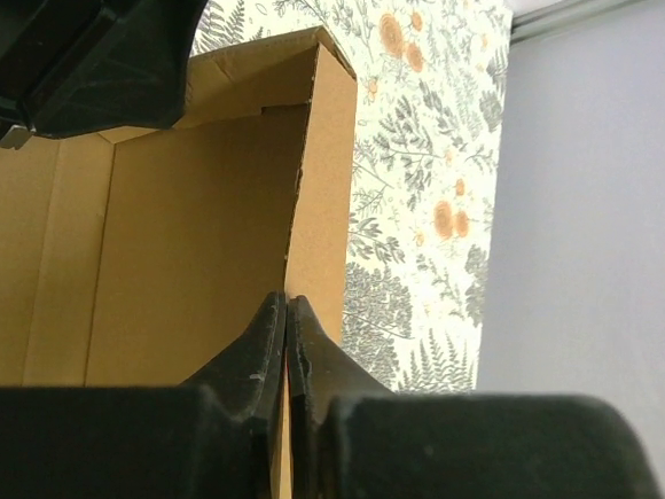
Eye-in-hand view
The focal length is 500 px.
camera proximity pixel column 83, row 273 vs pixel column 302, row 212: Pixel column 302, row 212
lens-to-pixel column 495, row 236 distance: 0.661 m
pixel column 604, row 93 distance to camera: 0.645 m
